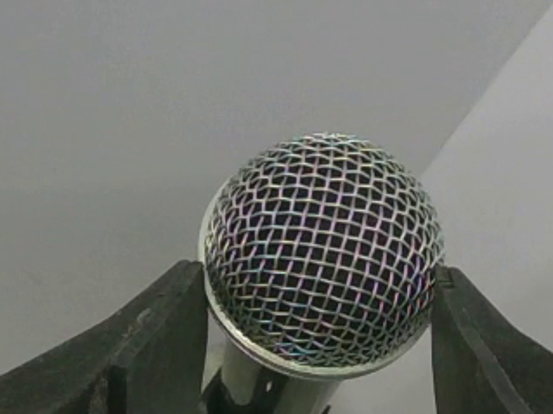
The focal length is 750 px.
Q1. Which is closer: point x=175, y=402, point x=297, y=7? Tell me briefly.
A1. Point x=175, y=402.

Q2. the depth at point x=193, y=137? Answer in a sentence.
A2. The depth is 43.2 cm.

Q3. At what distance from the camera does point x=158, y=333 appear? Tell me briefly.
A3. Maybe 10.7 cm.

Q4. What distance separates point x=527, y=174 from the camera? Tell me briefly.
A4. Looks like 48.9 cm.

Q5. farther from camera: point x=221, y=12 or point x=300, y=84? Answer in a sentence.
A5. The farther one is point x=300, y=84.

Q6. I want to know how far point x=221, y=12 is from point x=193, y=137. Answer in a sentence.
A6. It comes to 8.9 cm.

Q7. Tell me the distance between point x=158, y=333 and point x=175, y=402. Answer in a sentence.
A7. That's roughly 1.6 cm.

